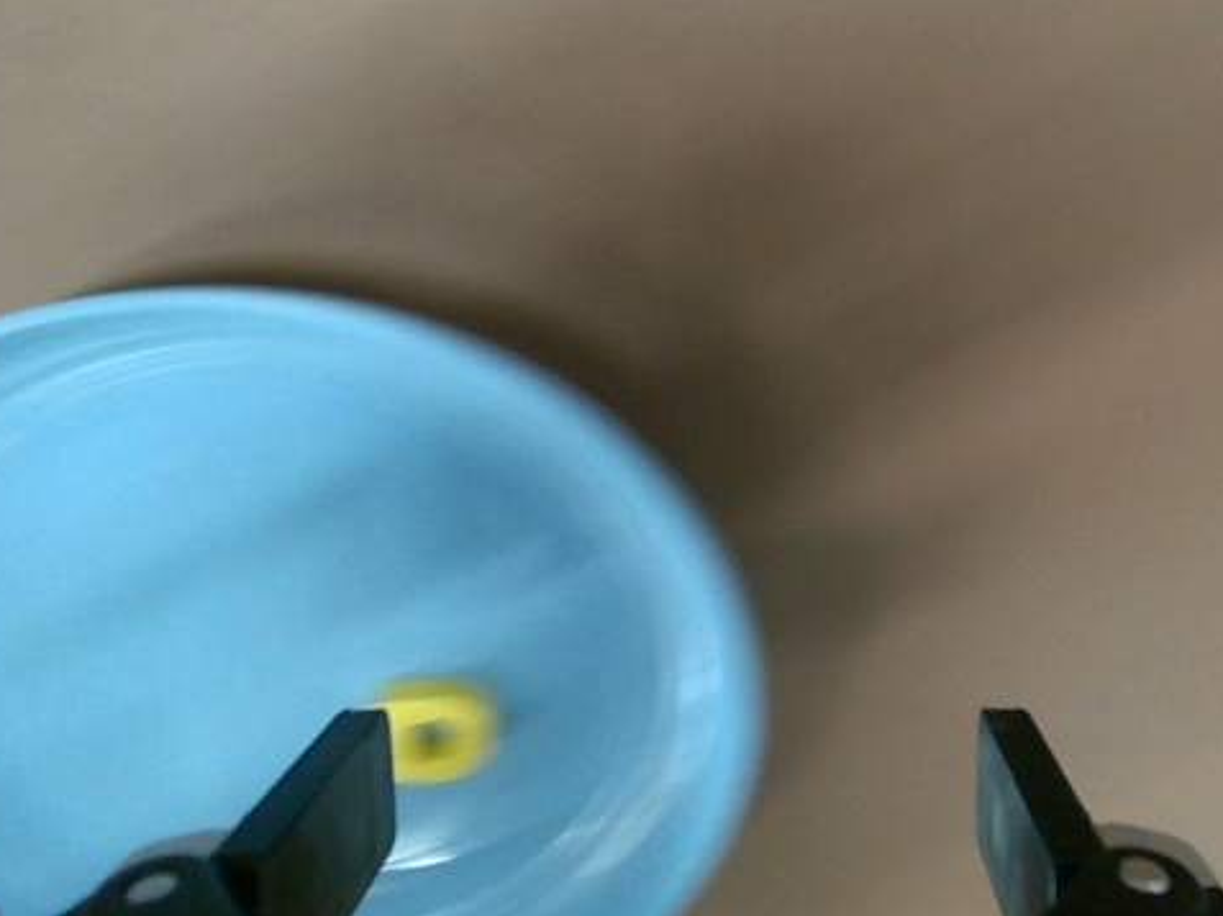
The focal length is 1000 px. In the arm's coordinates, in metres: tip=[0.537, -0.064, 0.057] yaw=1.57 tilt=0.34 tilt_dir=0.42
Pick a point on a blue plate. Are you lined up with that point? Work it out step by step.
Blue plate: at (155, 499)
Going straight down, the gripper lands at: (670, 576)
Offset right in the image ≈ -0.101 m
Offset up in the image ≈ 0.020 m
Image right, in the arm's axes = (cos(yaw), sin(yaw)) = (cos(1.57), sin(1.57)) = (0.001, 1.000)
Image up, in the arm's axes = (-sin(yaw), cos(yaw)) = (-1.000, 0.001)
Move = offset right × image right + offset up × image up = -0.101 × (0.001, 1.000) + 0.020 × (-1.000, 0.001) = (-0.020, -0.101) m
New position = tip + move = (0.537, -0.064) + (-0.020, -0.101) = (0.517, -0.165) m
Length of the move = √((-0.020)² + (-0.101)²) = 0.103 m
Lined up (within 0.02 m)? 0.103 ≥ 0.02, so no
